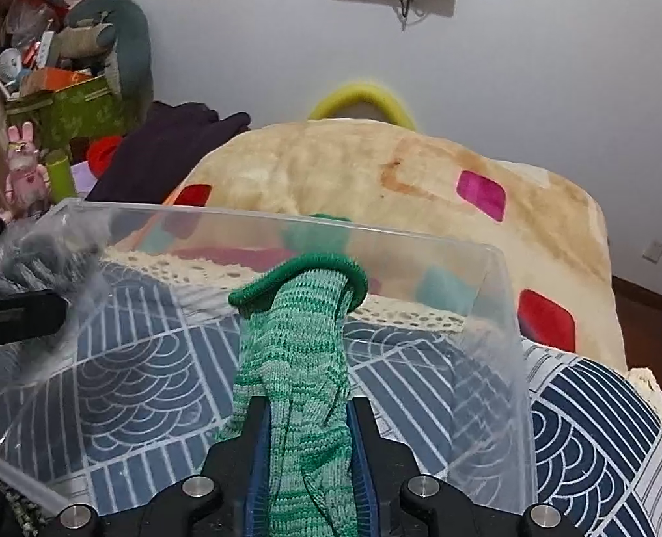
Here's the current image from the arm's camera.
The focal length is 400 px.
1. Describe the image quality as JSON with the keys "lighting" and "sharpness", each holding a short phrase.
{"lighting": "fairly even indoor light, a little dim", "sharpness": "slightly soft, but main objects are clear"}
2. Who's closer to the camera, the spot at pixel 314,491 or the box seen at 512,377? Tell me briefly.
The spot at pixel 314,491 is nearer the lens.
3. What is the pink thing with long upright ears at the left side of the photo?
A pink rabbit figure
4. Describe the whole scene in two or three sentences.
A black gripper holds a green knitted item over a clear plastic container, which rests on a navy and white patterned cloth. Behind it is a cream cover with colourful rounded squares, in front of a plain pale wall. Assorted items are piled up at the upper left.
